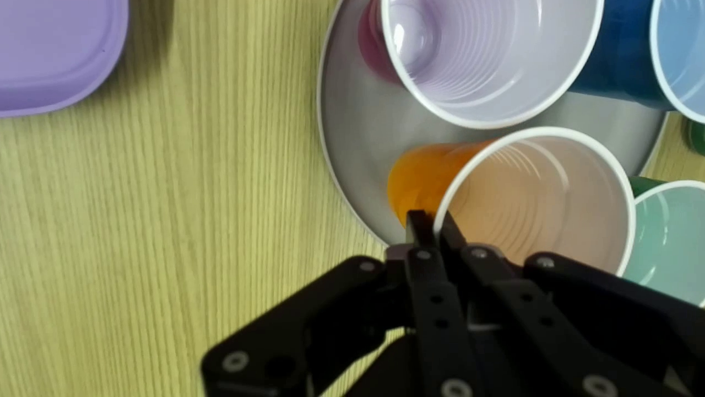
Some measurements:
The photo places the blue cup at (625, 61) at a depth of 186 mm.
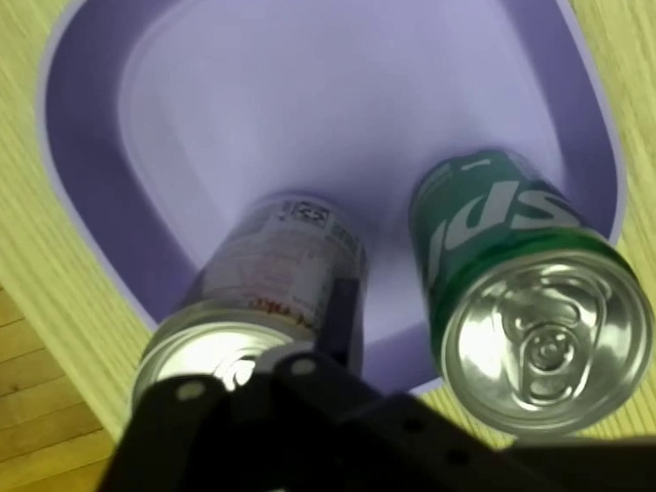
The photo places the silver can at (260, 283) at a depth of 181 mm.
